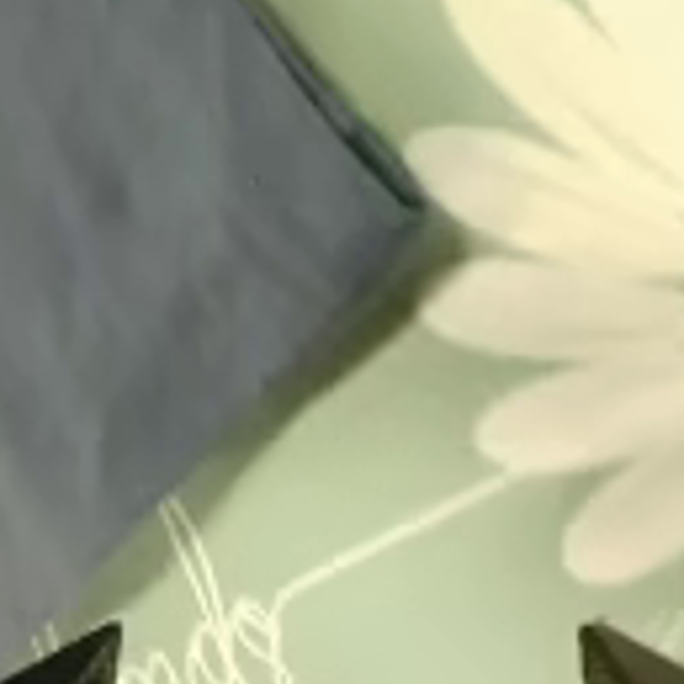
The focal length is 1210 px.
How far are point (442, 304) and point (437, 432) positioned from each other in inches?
0.92

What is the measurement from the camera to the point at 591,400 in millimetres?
180

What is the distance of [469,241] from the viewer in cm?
18.0

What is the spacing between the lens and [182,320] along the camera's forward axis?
0.218 m

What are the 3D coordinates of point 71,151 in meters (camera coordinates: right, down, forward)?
(-0.048, -0.034, 0.218)

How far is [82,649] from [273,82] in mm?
90

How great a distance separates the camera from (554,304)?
176mm

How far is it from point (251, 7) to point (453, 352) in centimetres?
6.0

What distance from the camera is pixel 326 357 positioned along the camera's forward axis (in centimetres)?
20.6

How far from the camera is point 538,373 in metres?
0.183

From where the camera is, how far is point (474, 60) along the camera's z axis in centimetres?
16.7

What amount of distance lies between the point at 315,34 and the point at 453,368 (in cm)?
5.5

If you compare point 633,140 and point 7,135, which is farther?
point 7,135

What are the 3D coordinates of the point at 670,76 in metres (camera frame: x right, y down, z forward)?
(0.041, -0.033, 0.153)

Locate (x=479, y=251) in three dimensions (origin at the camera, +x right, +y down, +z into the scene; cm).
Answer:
(2.0, -1.3, 18.0)

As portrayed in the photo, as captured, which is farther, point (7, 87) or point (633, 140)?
point (7, 87)

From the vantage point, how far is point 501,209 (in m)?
0.175

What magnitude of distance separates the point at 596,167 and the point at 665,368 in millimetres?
30

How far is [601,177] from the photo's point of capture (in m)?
0.164
